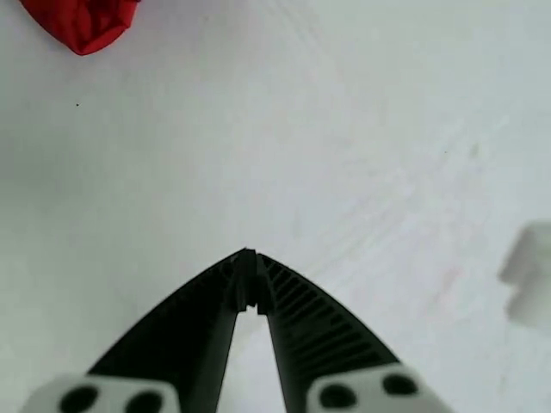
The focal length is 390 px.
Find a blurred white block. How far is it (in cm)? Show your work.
Position in the image: (528, 274)
Opposite edges: (524, 227), (524, 325)
Apparent size = 325 − 227 = 98 px
Real size ≈ 6.3 cm
Depth = focal length × real size ÷ apparent size = 390 × 6.3 ÷ 98 = 25.1 cm
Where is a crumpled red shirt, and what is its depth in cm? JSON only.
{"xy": [82, 22], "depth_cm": 18.8}
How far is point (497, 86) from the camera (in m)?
0.221
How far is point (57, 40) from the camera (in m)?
0.204
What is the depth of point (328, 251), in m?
0.230
